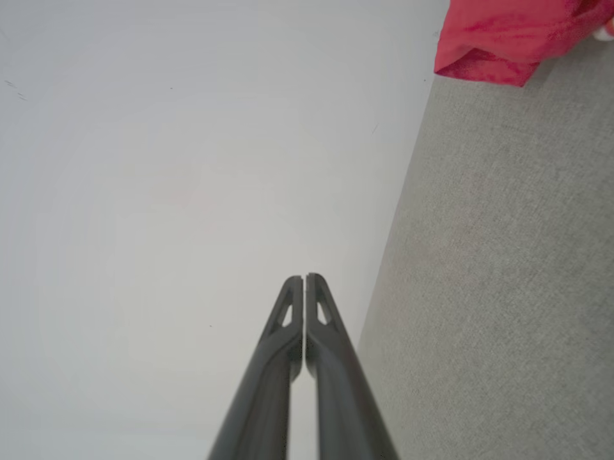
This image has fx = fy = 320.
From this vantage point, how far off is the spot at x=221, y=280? 24.5 in
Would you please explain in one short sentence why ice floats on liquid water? Ice floats because it is less dense than liquid water.
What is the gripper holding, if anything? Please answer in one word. Nothing
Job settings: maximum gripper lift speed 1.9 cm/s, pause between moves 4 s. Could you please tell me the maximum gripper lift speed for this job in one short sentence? The maximum gripper lift speed is 1.9 cm/s.
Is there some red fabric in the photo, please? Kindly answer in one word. Yes
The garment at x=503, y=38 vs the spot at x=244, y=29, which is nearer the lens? the garment at x=503, y=38
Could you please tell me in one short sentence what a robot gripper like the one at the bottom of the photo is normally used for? It is normally used for grasping and moving objects.
